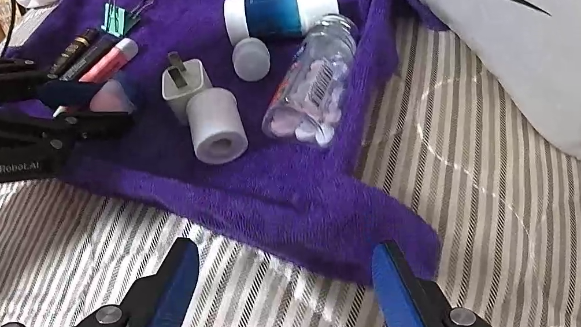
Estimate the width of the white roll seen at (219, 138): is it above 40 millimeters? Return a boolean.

False

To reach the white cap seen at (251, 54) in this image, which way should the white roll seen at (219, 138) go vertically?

Up.

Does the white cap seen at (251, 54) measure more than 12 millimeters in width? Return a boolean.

True

